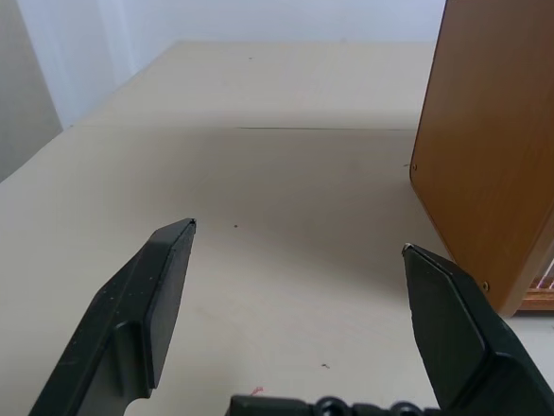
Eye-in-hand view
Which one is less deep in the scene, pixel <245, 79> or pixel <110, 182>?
Comparing pixel <245, 79> and pixel <110, 182>, the smaller distance from the camera belongs to pixel <110, 182>.
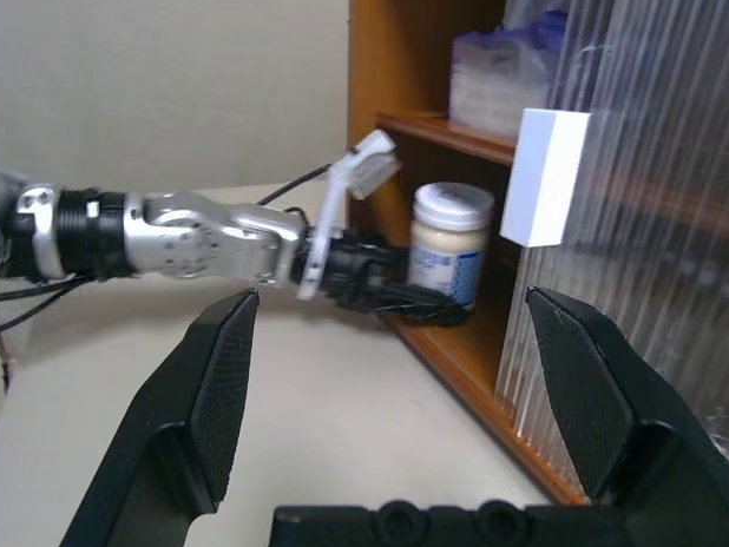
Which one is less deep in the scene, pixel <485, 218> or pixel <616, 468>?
Comparing pixel <485, 218> and pixel <616, 468>, the smaller distance from the camera belongs to pixel <616, 468>.
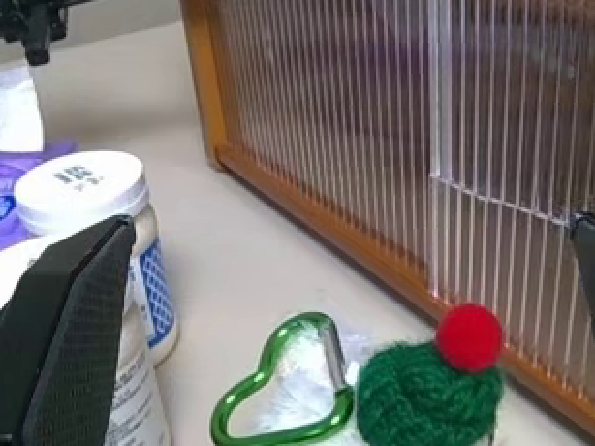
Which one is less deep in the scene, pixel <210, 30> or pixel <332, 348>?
Comparing pixel <210, 30> and pixel <332, 348>, the smaller distance from the camera belongs to pixel <332, 348>.
